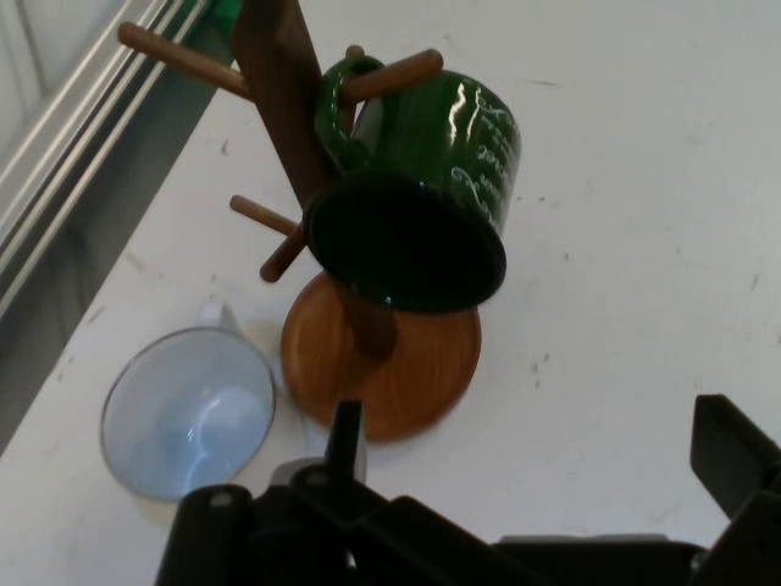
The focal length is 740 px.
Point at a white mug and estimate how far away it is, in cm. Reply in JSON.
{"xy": [188, 409], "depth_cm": 53.6}
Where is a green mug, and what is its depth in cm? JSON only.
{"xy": [420, 183], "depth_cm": 28.8}
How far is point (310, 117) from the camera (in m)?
0.304
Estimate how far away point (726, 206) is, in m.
0.563
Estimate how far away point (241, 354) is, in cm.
49.2
